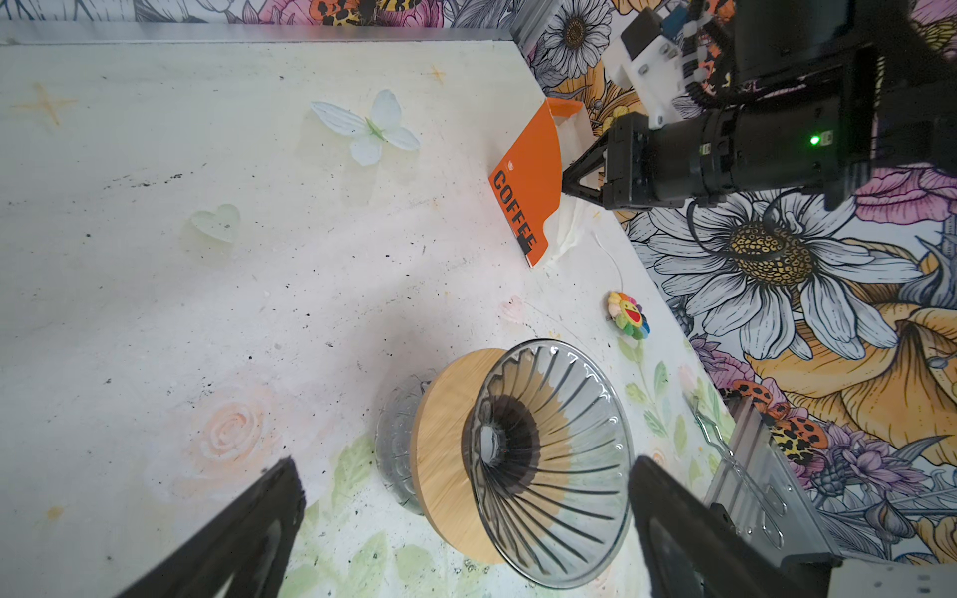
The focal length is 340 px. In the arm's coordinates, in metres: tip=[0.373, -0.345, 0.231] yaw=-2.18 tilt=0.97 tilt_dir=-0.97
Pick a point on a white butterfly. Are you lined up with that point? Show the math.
White butterfly: at (374, 129)
Going straight down, the gripper lands at: (342, 459)
Gap right in the picture: about -0.009 m, after correcting for the viewing angle (in raw pixels, the point is right of the landing spot)
Gap up in the picture: about 0.320 m
Picture right, in the arm's axes = (cos(yaw), sin(yaw)) = (cos(-2.18), sin(-2.18)) = (-0.572, -0.820)
Picture up, in the arm's axes = (-sin(yaw), cos(yaw)) = (0.820, -0.572)
Move = gap right * picture right + gap up * picture up = -0.009 * (-0.572, -0.820) + 0.320 * (0.820, -0.572) = (0.268, -0.176) m
Goal = tip + move = (0.373, -0.345) + (0.268, -0.176) = (0.641, -0.521) m
Distance to move = sqrt(0.268^2 + (-0.176)^2) = 0.321 m
Lined up (within 0.02 m)? 0.321 >= 0.02, so no
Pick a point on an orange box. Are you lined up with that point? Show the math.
Orange box: at (556, 138)
Going straight down, the gripper lands at: (342, 459)
Gap right in the picture: about 0.150 m
Gap up in the picture: about 0.272 m
Picture right, in the arm's axes = (cos(yaw), sin(yaw)) = (cos(-2.18), sin(-2.18)) = (-0.572, -0.820)
Picture up, in the arm's axes = (-sin(yaw), cos(yaw)) = (0.820, -0.572)
Move = gap right * picture right + gap up * picture up = 0.150 * (-0.572, -0.820) + 0.272 * (0.820, -0.572) = (0.137, -0.279) m
Goal = tip + move = (0.373, -0.345) + (0.137, -0.279) = (0.510, -0.624) m
Distance to move = sqrt(0.137^2 + (-0.279)^2) = 0.311 m
Lined up (within 0.02 m)? 0.311 >= 0.02, so no
